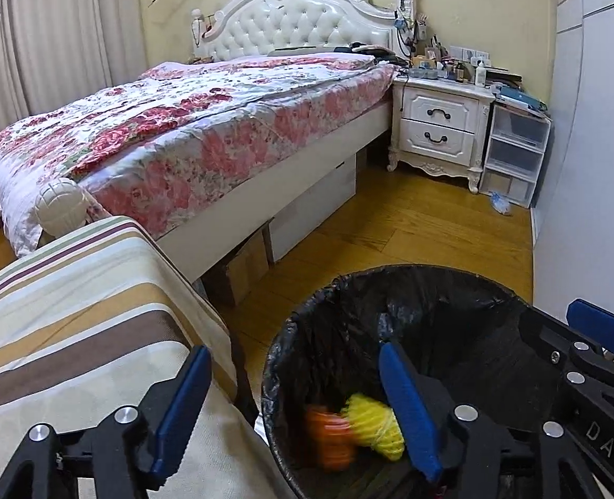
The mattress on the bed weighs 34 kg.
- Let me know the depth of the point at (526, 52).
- 128.5 centimetres.
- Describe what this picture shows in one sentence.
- A robot gripper is over a black-lined trash container holding orange and yellow items, in a bedroom with a floral-covered bed, a white nightstand and a wooden floor.
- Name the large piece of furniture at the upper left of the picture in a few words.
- A bed with floral bedding
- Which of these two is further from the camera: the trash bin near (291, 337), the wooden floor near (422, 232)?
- The wooden floor.
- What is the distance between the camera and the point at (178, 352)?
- 16.9 centimetres.
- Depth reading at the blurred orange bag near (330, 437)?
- 24.2 centimetres.
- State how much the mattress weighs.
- 34 kg
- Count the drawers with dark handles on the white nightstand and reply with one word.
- Two
